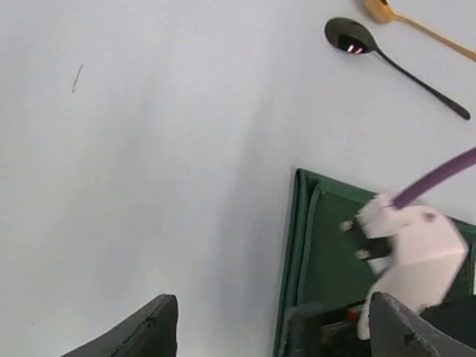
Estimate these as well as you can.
the black spoon at (352, 38) side relative to gripper (left/right): right
the black spoon at (352, 38) depth value (cm): 51.6
